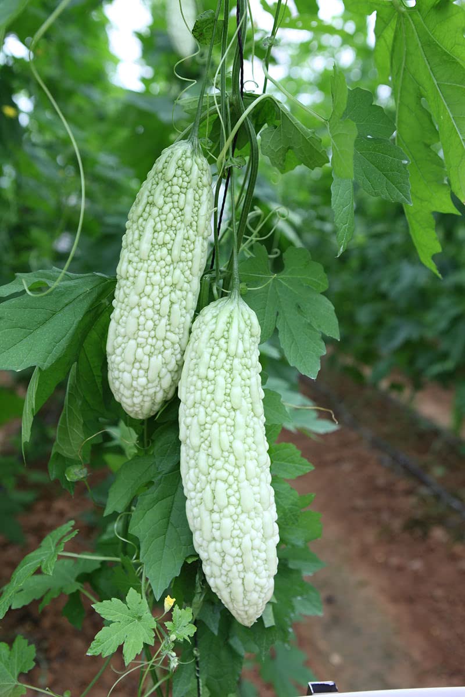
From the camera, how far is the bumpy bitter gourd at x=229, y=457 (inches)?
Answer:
27.1 inches
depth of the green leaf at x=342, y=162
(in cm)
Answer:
70.3 centimetres
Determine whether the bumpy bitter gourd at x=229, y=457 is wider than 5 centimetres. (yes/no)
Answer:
Yes
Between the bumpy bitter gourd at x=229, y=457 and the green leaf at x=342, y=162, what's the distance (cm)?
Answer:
23.6 centimetres
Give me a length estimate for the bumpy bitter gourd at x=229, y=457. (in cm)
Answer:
24.2 centimetres
